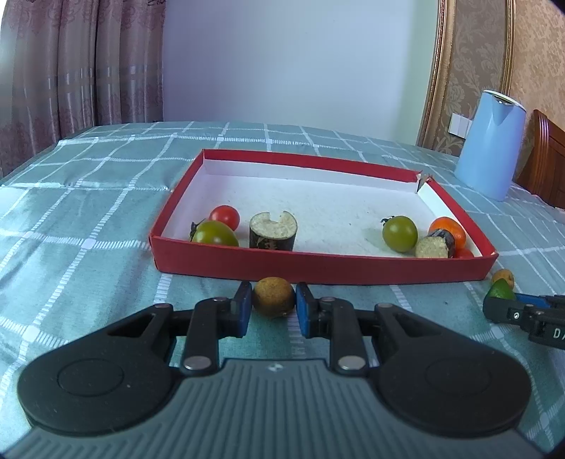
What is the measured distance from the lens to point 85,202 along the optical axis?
0.813ft

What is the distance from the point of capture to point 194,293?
173mm

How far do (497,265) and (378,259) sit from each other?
0.670ft

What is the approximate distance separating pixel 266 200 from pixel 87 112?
0.849 m

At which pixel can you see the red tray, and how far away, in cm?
[318,265], 17.5 cm

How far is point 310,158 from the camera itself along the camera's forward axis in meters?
0.334

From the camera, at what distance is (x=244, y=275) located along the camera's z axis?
0.597 feet

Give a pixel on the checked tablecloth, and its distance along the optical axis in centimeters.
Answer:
[88, 219], 22.3 centimeters

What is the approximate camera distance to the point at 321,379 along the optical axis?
54 millimetres

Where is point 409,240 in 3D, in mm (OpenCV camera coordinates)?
(124, 15, 220)

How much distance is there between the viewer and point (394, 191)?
0.348 metres

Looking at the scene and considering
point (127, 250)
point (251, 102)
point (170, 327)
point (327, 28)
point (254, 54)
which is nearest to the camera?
point (170, 327)

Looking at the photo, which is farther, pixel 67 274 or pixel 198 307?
pixel 67 274

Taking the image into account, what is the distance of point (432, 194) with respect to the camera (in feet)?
1.064

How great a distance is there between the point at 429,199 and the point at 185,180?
1.046 ft

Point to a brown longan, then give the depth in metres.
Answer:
(274,296), 0.141 metres

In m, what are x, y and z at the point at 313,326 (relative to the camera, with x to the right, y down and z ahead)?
(0.015, 0.041, 0.100)

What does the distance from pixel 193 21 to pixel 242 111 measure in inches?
20.68

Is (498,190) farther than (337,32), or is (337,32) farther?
(337,32)

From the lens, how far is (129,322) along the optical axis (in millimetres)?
78
